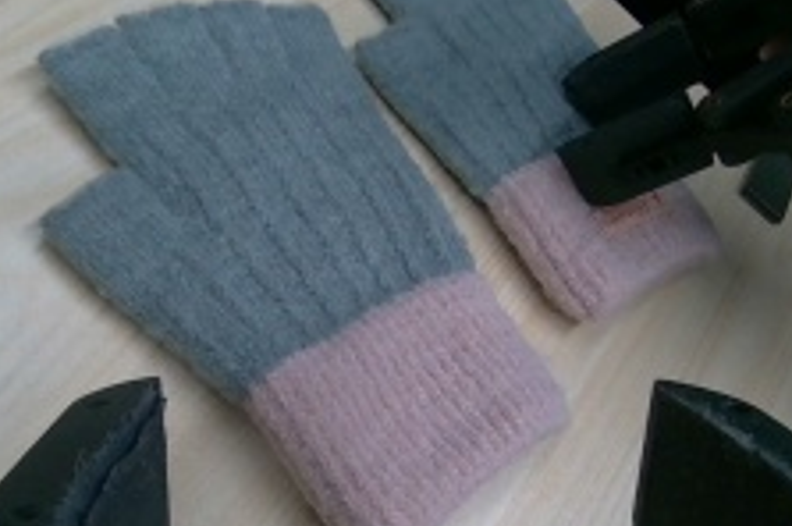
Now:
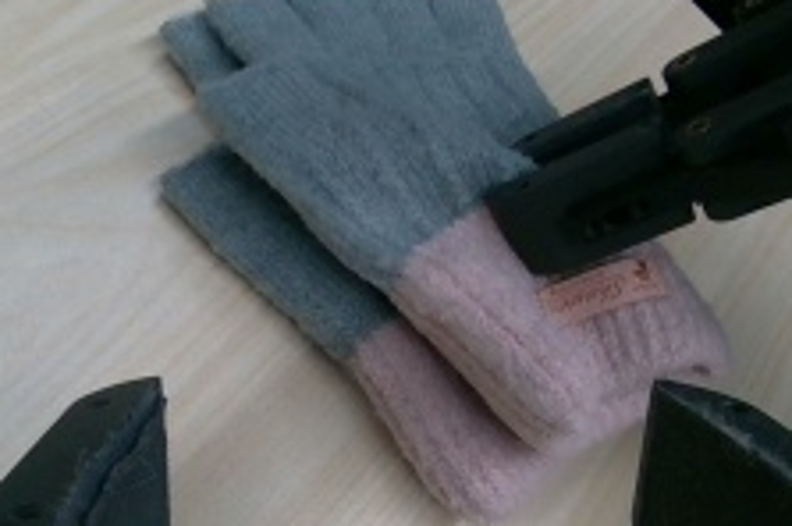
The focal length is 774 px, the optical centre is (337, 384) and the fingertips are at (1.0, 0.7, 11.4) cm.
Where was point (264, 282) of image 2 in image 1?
[154, 325]
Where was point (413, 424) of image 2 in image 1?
[311, 468]
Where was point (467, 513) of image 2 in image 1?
out of view
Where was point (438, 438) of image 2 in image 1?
[337, 482]
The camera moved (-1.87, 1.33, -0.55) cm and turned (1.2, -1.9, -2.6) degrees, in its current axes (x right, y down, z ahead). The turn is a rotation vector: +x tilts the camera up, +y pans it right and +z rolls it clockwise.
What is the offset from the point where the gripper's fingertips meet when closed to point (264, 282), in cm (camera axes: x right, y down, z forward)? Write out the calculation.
Match in image 1: (154, 325)
Lens distortion: small
Without the rotation = (154, 325) rotated by (-1.2, 1.9, 2.6) degrees = (184, 334)
Disparity in x = 184 - 264 = -80 px
Pixels from centre = 184 - 337 = -153 px
Depth = (focal length × move right - pixels from centre × move ahead) / disparity = (774 × (-1.87) - (-153) × (-0.55)) / (-80) = (-1447.38 - 84.15) / (-80) = -1531.53 / (-80) = 19.1 cm
Right of the camera = (x - centre x) × depth / focal length = (264 - 337) × 19.1 / 774 = -1.8 cm
Down from the camera = (y - centre y) × depth / focal length = (282 - 384) × 19.1 / 774 = -2.5 cm
Offset = (right, down, depth) - fingertips = (-1.8, -2.5, 19.1) - (1.0, 0.7, 11.4) = (-2.8, -3.2, 7.7) cm
Between the fingers? no
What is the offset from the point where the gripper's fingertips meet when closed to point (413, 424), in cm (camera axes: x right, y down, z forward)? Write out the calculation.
Match in image 1: (311, 468)
Lens distortion: small
Without the rotation = (311, 468) rotated by (-1.2, 1.9, 2.6) degrees = (332, 484)
Disparity in x = 332 - 413 = -81 px
Pixels from centre = 332 - 337 = -5 px
Depth = (focal length × move right - pixels from centre × move ahead) / disparity = (774 × (-1.87) - (-5) × (-0.55)) / (-81) = (-1447.38 - 2.75) / (-81) = -1450.13 / (-81) = 17.9 cm
Right of the camera = (x - centre x) × depth / focal length = (413 - 337) × 17.9 / 774 = 1.8 cm
Down from the camera = (y - centre y) × depth / focal length = (424 - 384) × 17.9 / 774 = 0.9 cm
Offset = (right, down, depth) - fingertips = (1.8, 0.9, 17.9) - (1.0, 0.7, 11.4) = (0.8, 0.2, 6.5) cm
Between the fingers? no
